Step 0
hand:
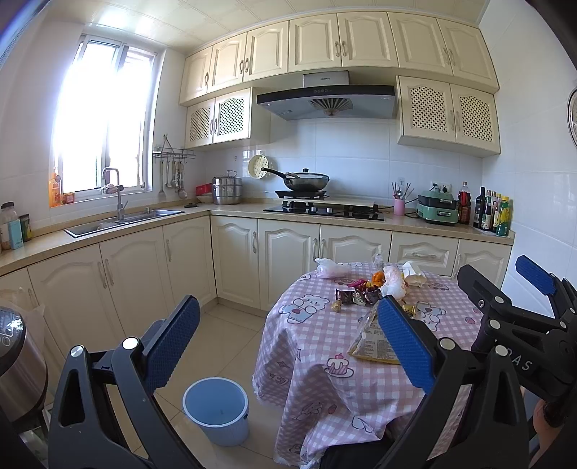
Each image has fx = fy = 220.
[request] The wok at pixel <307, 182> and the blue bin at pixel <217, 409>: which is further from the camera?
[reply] The wok.
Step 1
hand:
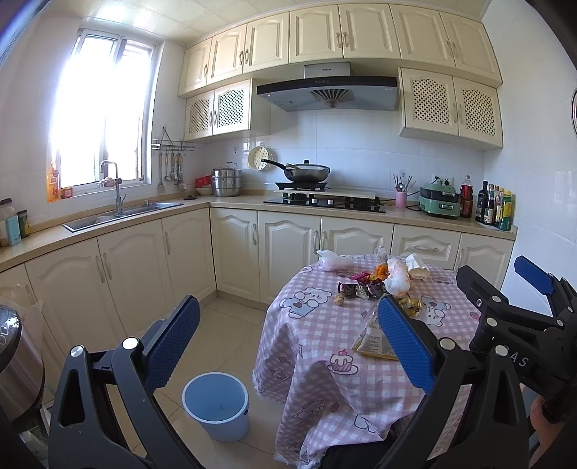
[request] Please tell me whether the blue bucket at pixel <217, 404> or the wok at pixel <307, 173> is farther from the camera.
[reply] The wok.
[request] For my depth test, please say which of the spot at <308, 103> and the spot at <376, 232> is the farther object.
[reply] The spot at <308, 103>.
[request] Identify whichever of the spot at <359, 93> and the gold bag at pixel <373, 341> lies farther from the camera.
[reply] The spot at <359, 93>.
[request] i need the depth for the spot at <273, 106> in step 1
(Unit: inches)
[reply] 68.8 inches.
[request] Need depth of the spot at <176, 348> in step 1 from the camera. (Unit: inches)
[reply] 3.5 inches.
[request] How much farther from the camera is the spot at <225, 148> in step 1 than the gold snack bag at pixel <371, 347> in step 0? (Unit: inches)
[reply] 66.3 inches.
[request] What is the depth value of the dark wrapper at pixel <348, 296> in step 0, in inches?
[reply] 20.9 inches.
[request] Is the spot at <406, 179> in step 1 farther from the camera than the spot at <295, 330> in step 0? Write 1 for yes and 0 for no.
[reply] 1
